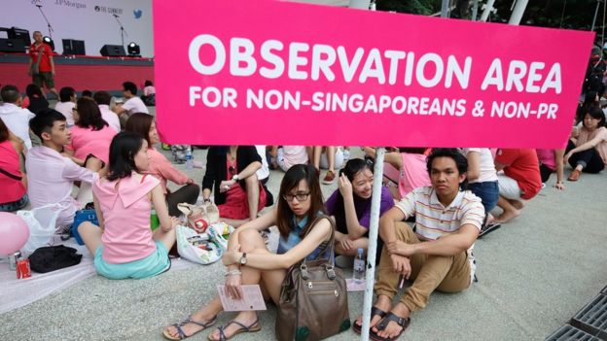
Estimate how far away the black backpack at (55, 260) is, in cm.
288.6
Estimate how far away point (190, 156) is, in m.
5.88
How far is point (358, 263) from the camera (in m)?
2.81
